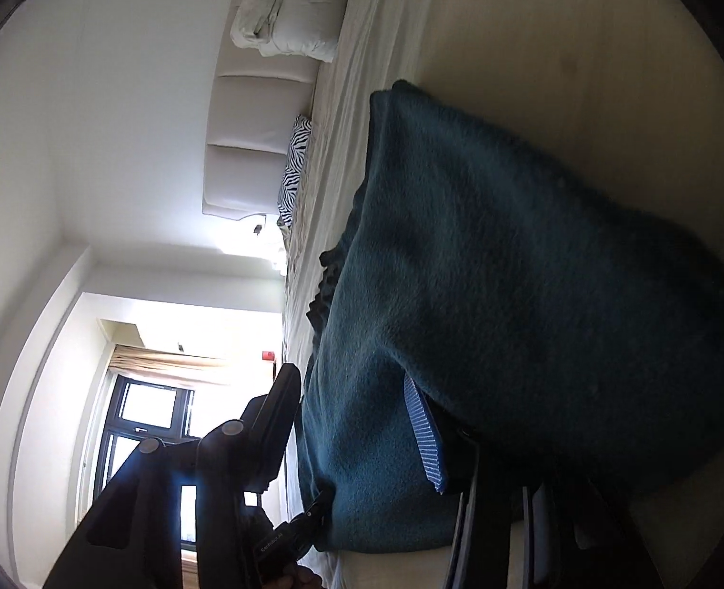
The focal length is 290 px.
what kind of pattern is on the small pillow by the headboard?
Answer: black and white zebra-like stripes
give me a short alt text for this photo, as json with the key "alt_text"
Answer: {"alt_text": "sideways view from a gripper camera of a dark teal cloth lying on a bed in a bright bedroom"}
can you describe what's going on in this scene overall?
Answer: it's a bedroom seen sideways, with a dark teal piece of fabric spread out on a bed with pale sheets. black gripper parts reach in from the edge, and one of them seems to be at the fabric. behind the bed there's a light padded headboard, white walls and a dark-framed window with curtains.
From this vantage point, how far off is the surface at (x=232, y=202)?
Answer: It's 65.0 in away.
